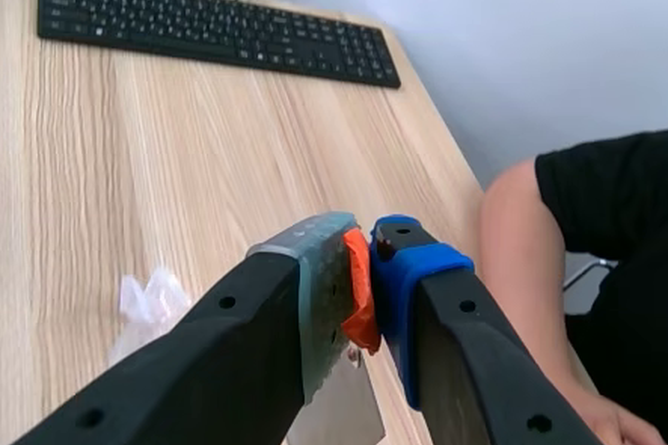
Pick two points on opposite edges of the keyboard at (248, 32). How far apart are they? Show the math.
Physical size ≈ 41.0 cm
Edges: (38, 0), (391, 54)
Apparent size = √((391 - 38)² + (54 - 0)²) = 357 px
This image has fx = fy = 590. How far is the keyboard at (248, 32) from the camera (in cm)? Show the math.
Distance from the camera = focal length · physical size / apparent size = 590 · 41.0 / 357 = 67.8 cm
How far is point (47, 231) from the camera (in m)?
0.456
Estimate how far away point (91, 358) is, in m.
0.410
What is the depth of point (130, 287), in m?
0.373
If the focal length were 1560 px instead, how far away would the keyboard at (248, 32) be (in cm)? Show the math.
Distance from the camera = focal length · physical size / apparent size = 1560 · 41.0 / 357 = 179.2 cm
